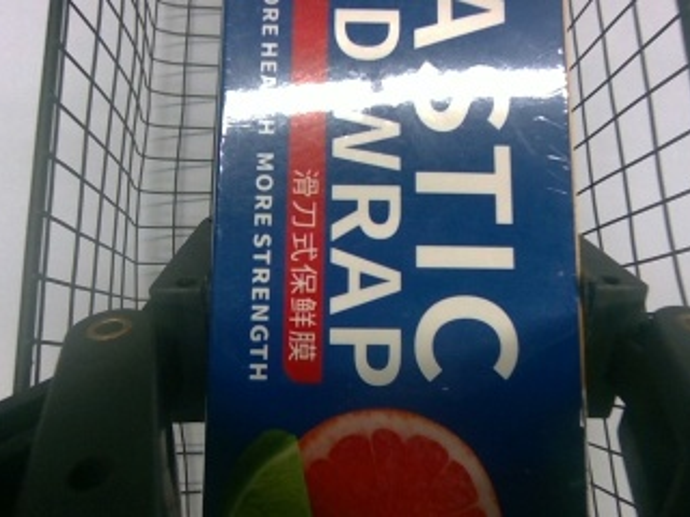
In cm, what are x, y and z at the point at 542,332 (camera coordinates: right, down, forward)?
(2.4, 0.9, 5.7)

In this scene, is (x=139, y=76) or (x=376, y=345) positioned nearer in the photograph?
(x=376, y=345)

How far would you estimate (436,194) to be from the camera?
0.192 ft

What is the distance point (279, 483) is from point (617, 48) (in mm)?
217

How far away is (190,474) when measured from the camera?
155 millimetres

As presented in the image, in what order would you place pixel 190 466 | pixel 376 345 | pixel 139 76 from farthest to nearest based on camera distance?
pixel 139 76, pixel 190 466, pixel 376 345

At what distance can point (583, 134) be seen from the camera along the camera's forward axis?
0.186m

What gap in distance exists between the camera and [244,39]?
0.199ft

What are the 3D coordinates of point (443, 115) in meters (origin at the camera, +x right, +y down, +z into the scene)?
(0.013, -0.018, 0.060)

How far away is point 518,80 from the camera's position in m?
0.061

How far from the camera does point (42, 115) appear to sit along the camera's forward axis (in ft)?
0.329

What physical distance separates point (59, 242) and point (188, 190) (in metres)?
0.050

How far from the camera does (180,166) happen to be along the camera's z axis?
0.175 meters

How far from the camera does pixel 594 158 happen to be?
184mm

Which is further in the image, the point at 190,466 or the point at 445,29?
the point at 190,466

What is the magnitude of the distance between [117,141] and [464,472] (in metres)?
0.174

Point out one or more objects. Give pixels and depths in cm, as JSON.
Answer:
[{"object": "blue cardboard plastic-wrap box", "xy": [397, 259], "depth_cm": 5.7}]

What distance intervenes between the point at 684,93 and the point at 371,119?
0.196 m
